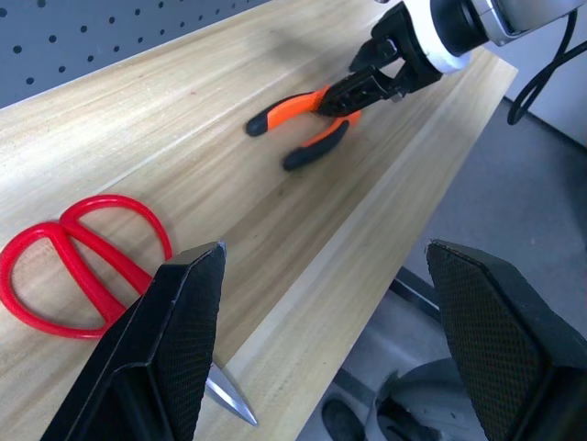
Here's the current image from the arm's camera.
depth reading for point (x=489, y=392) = 7.3 centimetres
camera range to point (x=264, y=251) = 24.2 centimetres
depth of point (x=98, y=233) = 22.0 centimetres
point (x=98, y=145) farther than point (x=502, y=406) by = 18.5 centimetres
